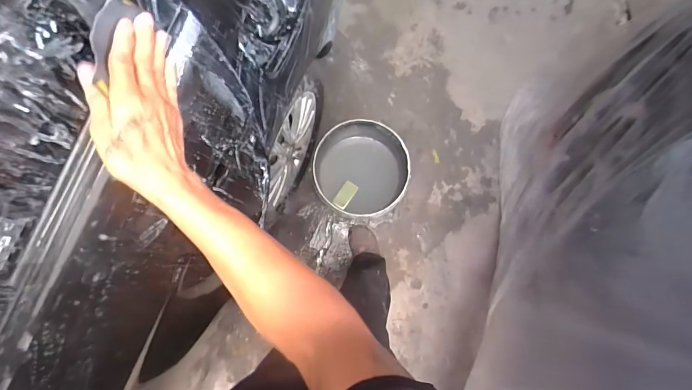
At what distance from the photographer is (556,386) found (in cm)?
69.7

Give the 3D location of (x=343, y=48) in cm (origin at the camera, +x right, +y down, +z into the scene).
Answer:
(-1.2, -64.2, 150.2)

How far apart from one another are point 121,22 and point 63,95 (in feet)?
0.30

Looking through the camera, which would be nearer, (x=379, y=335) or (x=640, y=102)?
(x=379, y=335)

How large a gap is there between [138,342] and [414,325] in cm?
106.5

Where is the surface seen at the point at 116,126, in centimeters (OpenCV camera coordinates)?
(-21.5, -6.4, 32.0)

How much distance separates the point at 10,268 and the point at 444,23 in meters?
1.75

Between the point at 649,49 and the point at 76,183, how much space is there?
4.742 feet

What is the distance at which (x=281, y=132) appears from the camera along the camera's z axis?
37.03 inches

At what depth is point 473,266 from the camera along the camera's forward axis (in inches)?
52.07

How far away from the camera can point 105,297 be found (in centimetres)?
41.5

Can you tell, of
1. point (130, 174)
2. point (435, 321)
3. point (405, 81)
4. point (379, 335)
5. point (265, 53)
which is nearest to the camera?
point (130, 174)

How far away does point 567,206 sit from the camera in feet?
3.29

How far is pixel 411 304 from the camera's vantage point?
1.36 metres

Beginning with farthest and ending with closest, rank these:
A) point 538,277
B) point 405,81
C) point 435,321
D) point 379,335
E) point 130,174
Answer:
point 405,81
point 435,321
point 538,277
point 379,335
point 130,174

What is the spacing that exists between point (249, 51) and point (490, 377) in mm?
982

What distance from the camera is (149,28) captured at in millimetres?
366

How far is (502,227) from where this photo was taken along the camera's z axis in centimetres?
130.1

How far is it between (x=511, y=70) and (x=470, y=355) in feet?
3.85

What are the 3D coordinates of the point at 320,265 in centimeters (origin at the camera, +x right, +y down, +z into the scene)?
(-10.0, 27.9, 136.0)

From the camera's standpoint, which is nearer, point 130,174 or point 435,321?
point 130,174

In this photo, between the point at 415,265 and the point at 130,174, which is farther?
the point at 415,265

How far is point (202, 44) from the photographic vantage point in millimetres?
425
